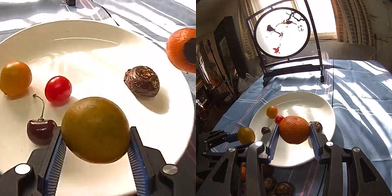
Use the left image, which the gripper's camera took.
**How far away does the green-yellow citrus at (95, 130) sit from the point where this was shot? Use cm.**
9.9

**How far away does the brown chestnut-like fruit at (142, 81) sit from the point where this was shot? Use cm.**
23.3

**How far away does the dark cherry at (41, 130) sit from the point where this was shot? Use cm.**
17.4

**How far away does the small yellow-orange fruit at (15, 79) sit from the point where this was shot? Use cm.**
20.5

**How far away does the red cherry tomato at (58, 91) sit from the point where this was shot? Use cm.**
20.8

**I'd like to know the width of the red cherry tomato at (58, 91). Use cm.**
2.9

